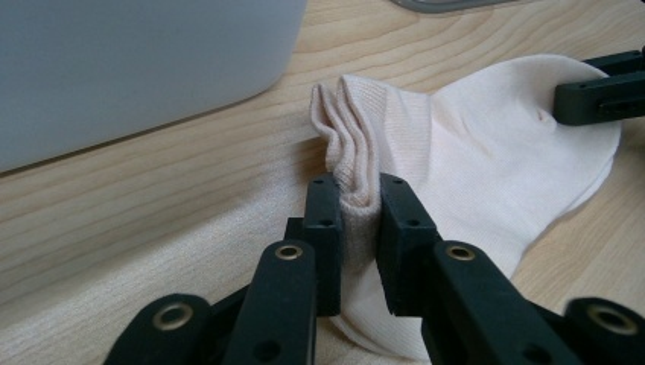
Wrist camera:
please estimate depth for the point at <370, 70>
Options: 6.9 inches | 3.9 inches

6.9 inches

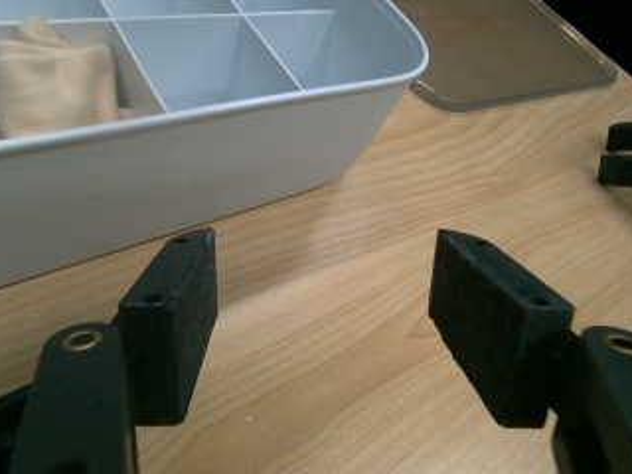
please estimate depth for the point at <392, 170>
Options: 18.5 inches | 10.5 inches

10.5 inches

